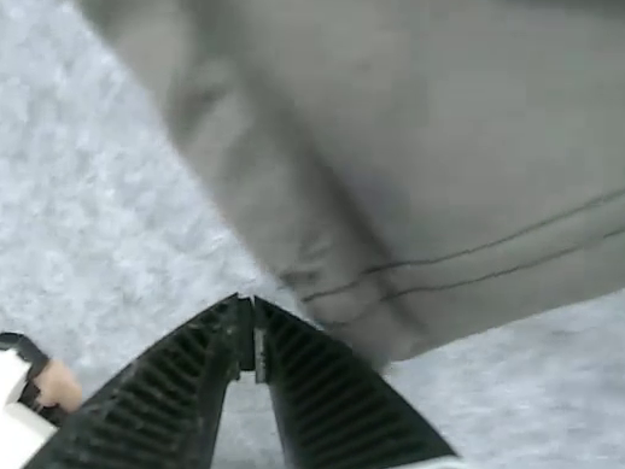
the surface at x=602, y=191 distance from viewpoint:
122 millimeters
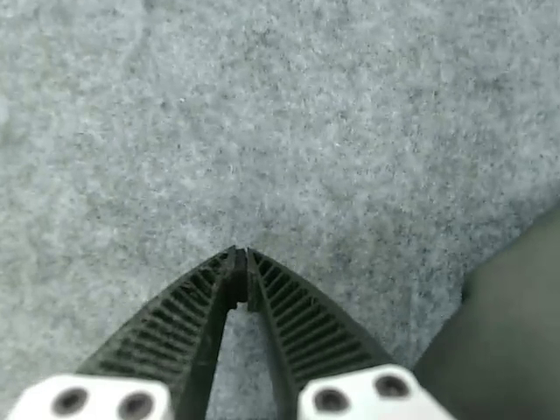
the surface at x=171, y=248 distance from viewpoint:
135 millimeters
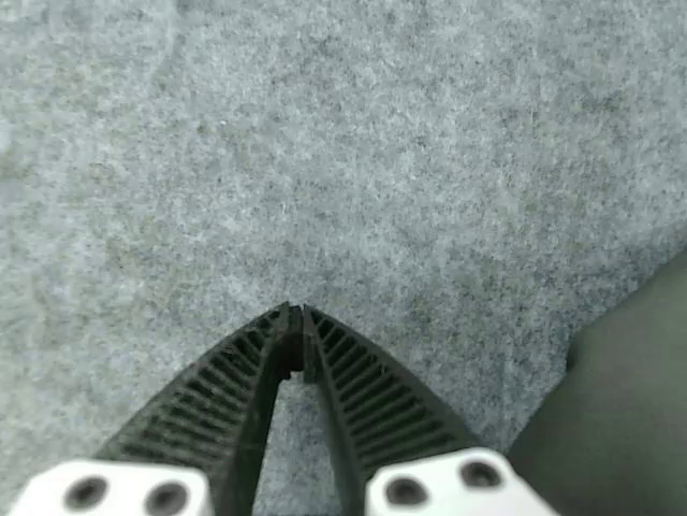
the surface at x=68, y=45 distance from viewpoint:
136 millimeters
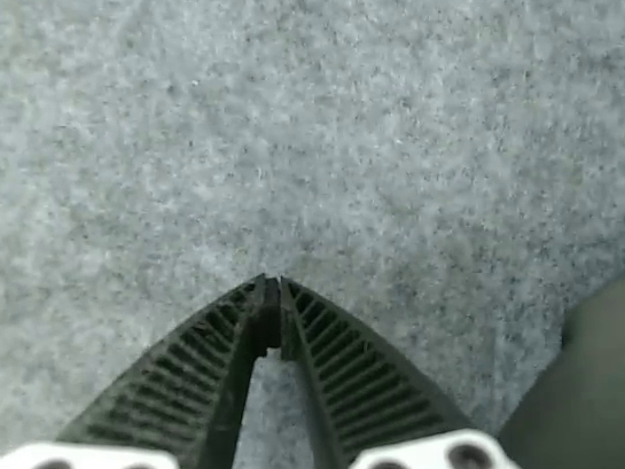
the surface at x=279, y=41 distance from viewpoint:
139 millimeters
